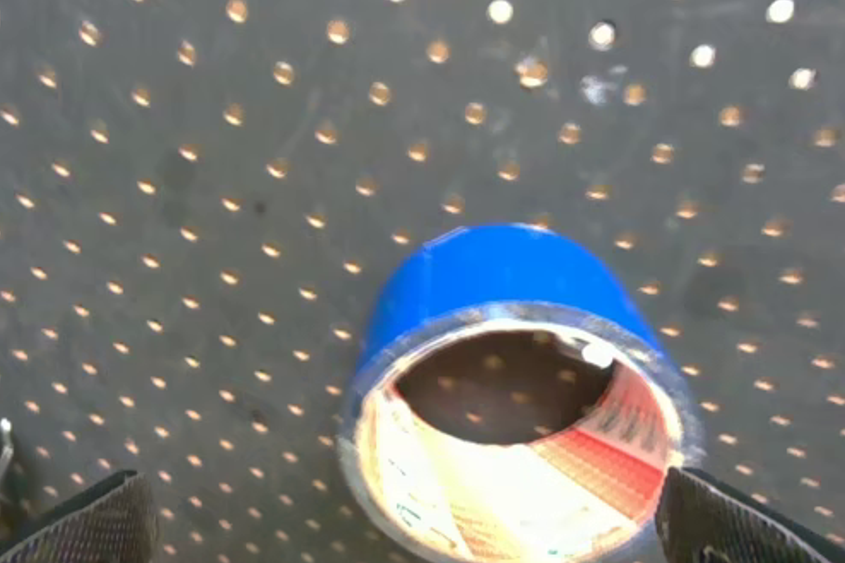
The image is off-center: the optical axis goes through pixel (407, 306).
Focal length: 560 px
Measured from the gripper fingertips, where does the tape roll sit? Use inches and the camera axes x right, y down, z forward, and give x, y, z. [1.6, 0.5, 4.0]
